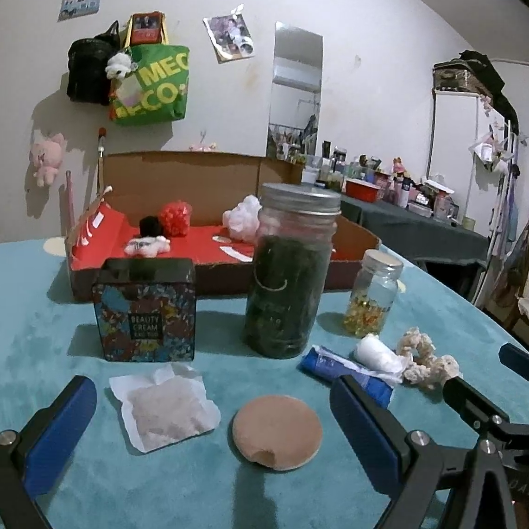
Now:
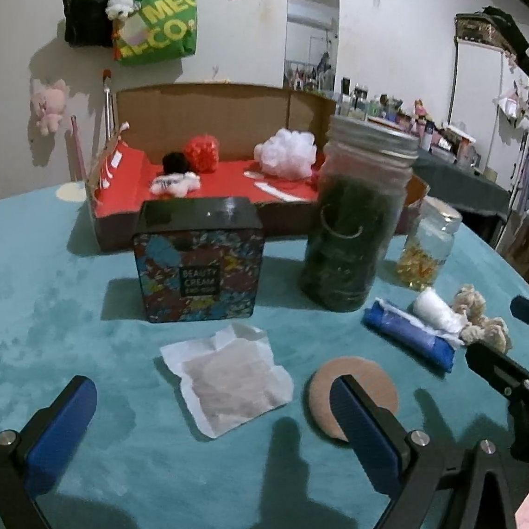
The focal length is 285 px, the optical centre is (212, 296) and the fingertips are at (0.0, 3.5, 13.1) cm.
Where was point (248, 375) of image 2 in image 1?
[178, 404]
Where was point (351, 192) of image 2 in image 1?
[278, 249]
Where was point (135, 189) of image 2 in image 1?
[111, 249]
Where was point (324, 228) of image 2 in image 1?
[257, 283]
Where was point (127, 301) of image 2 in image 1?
[90, 342]
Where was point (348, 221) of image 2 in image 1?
[275, 275]
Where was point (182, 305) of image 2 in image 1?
[132, 346]
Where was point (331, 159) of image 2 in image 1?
[261, 222]
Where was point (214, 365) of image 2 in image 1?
[150, 394]
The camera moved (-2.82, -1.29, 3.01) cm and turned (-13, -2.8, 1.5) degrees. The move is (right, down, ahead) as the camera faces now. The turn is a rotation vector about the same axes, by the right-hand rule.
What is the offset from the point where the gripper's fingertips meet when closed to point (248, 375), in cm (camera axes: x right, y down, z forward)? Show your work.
In image 1: (178, 404)
Lens distortion: small
Corrected for the turn = (178, 404) rotated by (13, 2.8, -1.5) degrees = (195, 335)
Shift in x = 195 - 248 = -53 px
Pixels from centre = 195 - 212 = -17 px
Depth = (focal length * move right - pixels from centre * move ahead) / shift = (285 * (-2.82) - (-17) * 3.01) / (-53) = (-803.7 - (-51.17)) / (-53) = -752.53 / (-53) = 14.2 cm
Right of the camera ≈ 1.9 cm
Down from the camera ≈ 4.1 cm
From the fingertips = (right, down, depth) - fingertips = (1.9, 4.1, 14.2) - (0.0, 3.5, 13.1) = (1.9, 0.6, 1.1) cm
Between the fingers? maybe
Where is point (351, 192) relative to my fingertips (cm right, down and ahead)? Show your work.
In image 1: (278, 249)
Lens distortion: too large to triangulate
Estimated depth ≈ 13.9 cm
Right of the camera ≈ 7.8 cm
Down from the camera ≈ -5.9 cm
From the fingertips = (right, down, depth) - fingertips = (7.8, -5.9, 13.9) - (0.0, 3.5, 13.1) = (7.8, -9.4, 0.8) cm
Between the fingers? no
